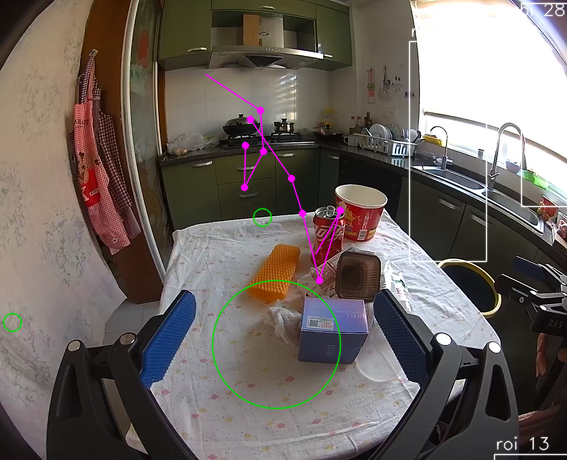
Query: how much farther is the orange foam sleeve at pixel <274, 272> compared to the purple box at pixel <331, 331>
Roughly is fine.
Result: 165 millimetres
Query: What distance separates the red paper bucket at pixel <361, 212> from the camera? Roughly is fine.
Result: 462 millimetres
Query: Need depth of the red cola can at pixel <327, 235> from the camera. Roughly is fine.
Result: 382 millimetres
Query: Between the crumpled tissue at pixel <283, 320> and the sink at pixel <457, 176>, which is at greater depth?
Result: The sink
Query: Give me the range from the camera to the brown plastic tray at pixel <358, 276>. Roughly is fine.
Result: 303 millimetres
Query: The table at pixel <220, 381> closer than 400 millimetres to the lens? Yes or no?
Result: Yes
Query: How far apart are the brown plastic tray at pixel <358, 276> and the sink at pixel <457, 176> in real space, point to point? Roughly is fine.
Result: 1223 millimetres
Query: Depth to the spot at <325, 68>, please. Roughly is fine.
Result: 1763 millimetres
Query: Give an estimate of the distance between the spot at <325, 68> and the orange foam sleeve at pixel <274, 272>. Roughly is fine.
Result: 2318 millimetres
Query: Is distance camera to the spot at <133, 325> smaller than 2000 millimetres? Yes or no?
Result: Yes
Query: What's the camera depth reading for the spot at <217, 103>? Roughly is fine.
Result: 1696 millimetres
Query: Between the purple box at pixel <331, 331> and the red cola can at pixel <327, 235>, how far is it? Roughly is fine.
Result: 197 millimetres
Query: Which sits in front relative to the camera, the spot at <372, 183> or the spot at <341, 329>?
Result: The spot at <341, 329>
